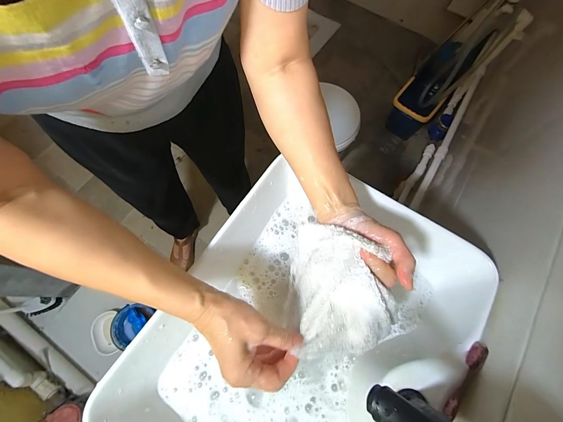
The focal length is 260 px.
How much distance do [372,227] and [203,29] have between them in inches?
10.69

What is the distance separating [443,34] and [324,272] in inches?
71.02

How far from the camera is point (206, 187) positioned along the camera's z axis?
1.291 m

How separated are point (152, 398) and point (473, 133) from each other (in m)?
1.282

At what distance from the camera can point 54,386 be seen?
81.5 centimetres

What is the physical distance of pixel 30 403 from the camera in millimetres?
743

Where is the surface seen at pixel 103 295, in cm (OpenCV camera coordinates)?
(-72.0, 34.2, 106.7)

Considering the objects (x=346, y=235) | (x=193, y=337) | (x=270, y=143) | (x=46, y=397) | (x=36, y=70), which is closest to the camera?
(x=36, y=70)

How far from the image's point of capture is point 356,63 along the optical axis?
167.3 cm

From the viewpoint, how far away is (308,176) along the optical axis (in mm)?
346

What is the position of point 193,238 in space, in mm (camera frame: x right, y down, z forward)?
(-406, 125, 1219)

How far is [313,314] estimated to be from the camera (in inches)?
12.49

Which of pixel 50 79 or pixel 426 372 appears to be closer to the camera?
pixel 50 79

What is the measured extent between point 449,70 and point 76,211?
5.893 ft

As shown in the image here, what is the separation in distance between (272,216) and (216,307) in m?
0.223

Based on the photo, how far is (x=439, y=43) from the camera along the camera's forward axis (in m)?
1.510

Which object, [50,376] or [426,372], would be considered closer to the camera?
[426,372]

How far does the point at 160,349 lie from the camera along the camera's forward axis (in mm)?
372

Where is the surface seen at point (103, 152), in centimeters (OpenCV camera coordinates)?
(-32.3, -10.7, 47.9)

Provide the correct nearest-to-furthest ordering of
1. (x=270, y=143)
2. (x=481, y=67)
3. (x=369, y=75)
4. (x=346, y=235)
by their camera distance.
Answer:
(x=346, y=235) → (x=481, y=67) → (x=270, y=143) → (x=369, y=75)

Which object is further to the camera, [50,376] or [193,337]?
[50,376]

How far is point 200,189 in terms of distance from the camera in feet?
4.175

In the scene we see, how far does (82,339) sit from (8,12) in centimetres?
114.2
